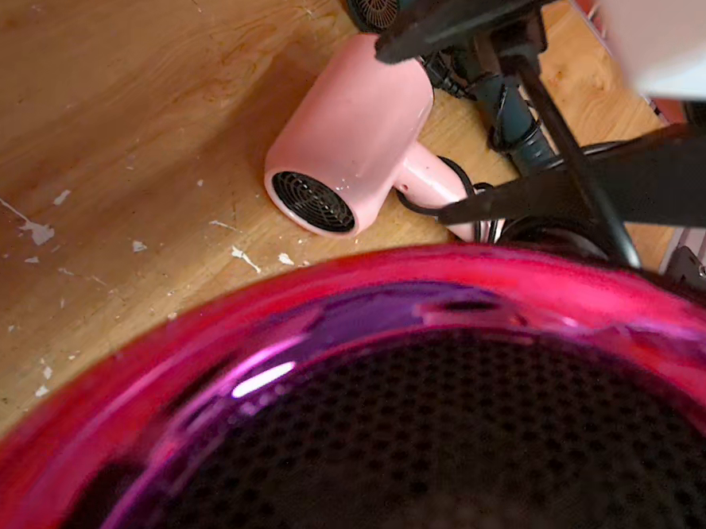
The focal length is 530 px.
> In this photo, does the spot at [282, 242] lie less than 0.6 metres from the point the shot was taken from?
yes
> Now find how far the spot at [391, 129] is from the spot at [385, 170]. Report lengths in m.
0.026 metres
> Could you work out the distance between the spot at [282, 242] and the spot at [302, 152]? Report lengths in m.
0.065 metres
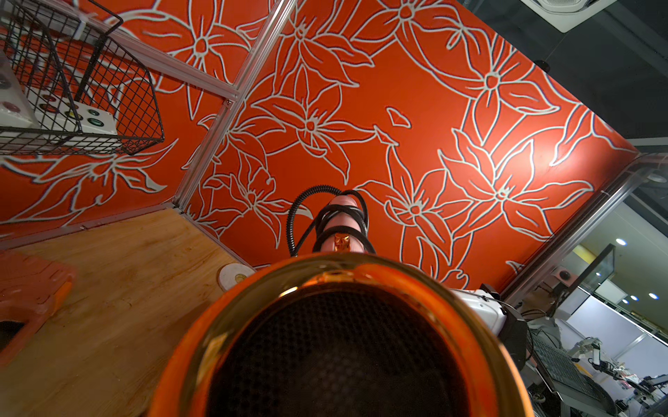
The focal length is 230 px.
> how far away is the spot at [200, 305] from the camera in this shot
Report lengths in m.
0.547 metres
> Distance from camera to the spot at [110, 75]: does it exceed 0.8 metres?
no
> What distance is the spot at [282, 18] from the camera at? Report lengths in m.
0.676 metres
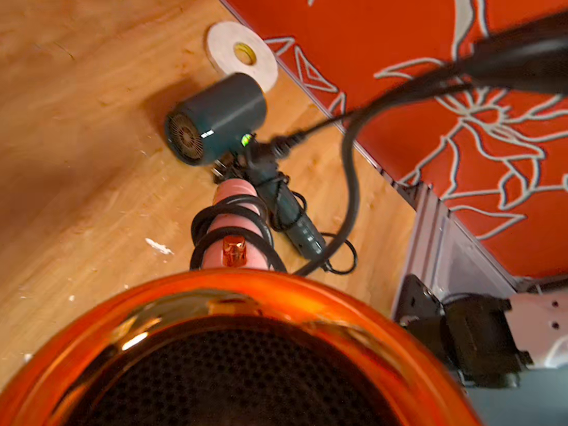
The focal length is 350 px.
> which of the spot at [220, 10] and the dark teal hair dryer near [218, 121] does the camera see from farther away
the spot at [220, 10]
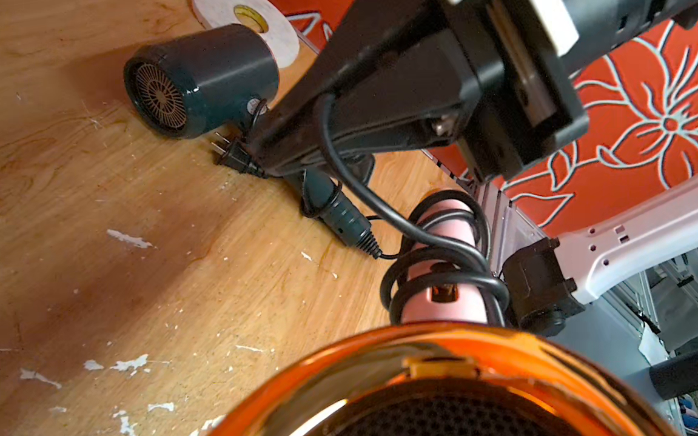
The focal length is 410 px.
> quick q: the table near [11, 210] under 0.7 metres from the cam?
yes
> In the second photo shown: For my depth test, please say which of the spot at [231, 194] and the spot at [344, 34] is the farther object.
the spot at [231, 194]
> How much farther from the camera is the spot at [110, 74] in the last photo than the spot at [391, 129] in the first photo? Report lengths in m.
0.071 metres
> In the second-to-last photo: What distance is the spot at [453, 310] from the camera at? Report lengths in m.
0.457 metres
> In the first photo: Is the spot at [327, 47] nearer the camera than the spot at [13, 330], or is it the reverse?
the spot at [13, 330]
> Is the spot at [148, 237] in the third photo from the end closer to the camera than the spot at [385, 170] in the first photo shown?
no
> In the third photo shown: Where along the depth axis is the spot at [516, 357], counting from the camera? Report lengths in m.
0.411 metres
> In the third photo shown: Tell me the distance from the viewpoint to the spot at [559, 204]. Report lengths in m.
0.656 metres
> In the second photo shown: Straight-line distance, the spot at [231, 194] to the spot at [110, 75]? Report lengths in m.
0.439 metres
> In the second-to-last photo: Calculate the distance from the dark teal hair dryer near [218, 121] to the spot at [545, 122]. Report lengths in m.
0.508 metres
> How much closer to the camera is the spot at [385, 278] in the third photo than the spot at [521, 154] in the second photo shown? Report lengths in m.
0.119 metres
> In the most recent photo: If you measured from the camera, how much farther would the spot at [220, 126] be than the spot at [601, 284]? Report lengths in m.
0.066 metres
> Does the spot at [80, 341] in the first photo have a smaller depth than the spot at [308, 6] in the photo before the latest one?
yes
